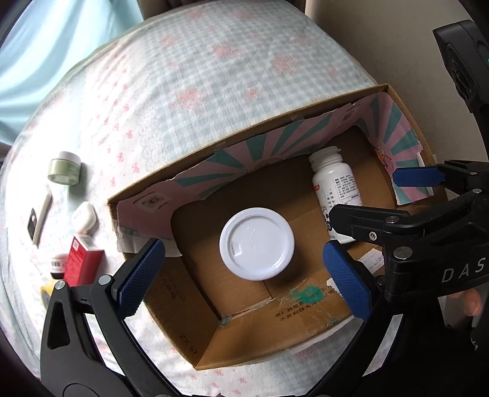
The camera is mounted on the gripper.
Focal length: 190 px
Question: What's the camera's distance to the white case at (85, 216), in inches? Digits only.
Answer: 8.5

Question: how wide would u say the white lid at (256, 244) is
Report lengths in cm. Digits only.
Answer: 6.9

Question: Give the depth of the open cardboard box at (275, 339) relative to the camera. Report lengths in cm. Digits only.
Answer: 11.7

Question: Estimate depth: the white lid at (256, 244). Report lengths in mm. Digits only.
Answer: 165

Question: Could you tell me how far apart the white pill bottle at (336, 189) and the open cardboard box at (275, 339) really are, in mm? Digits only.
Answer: 156

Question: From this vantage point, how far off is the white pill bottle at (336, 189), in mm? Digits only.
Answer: 179

